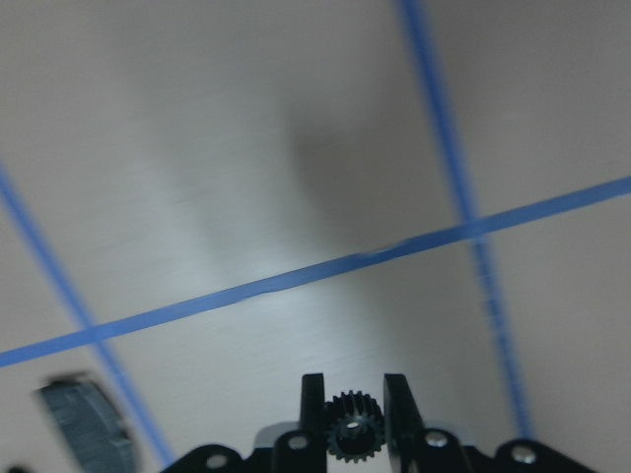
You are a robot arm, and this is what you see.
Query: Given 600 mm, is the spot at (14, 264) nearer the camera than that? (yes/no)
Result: yes
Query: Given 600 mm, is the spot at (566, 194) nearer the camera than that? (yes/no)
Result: yes
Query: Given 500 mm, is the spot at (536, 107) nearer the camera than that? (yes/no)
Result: yes
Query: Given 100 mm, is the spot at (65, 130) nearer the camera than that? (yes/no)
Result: no
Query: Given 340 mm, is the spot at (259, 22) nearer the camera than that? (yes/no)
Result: yes
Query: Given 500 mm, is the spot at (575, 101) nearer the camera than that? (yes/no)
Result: yes
